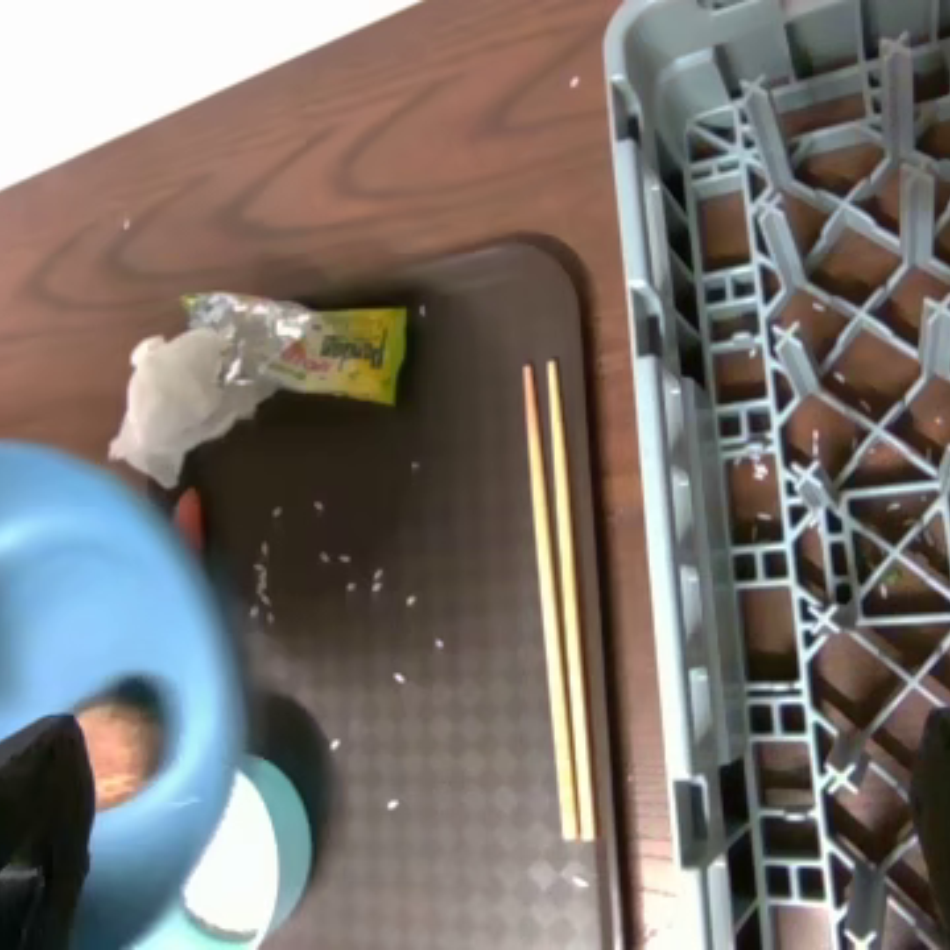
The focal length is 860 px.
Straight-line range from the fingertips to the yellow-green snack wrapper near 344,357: 439 mm.
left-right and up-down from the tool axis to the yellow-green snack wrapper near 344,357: 101 mm left and 79 mm down.
